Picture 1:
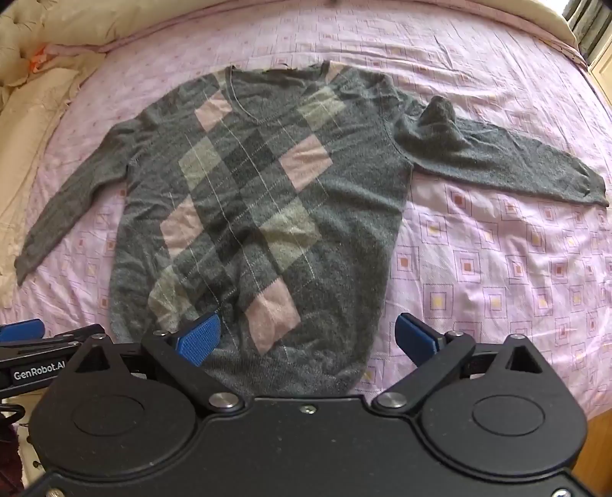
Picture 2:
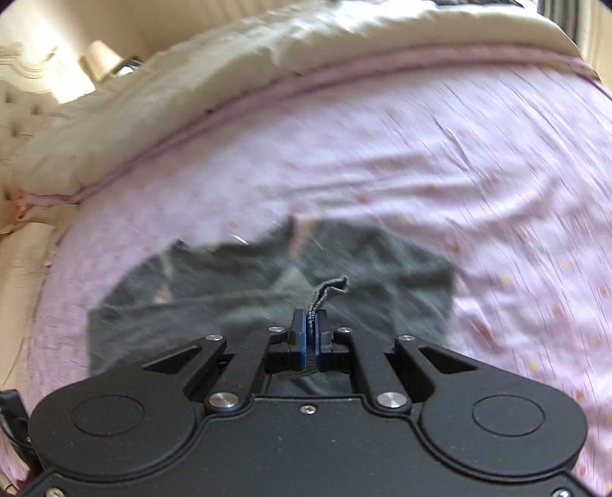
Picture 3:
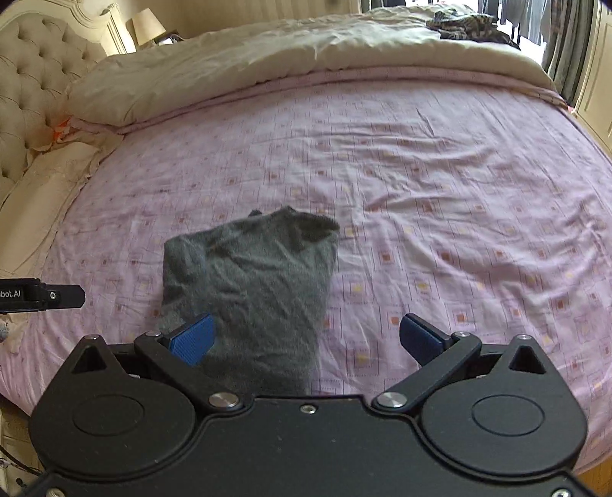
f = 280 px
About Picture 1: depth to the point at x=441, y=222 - 0.327 meters
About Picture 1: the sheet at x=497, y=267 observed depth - 0.304 meters
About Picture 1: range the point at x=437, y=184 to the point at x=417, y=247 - 0.090 meters
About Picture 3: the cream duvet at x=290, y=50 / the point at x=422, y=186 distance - 0.559 meters
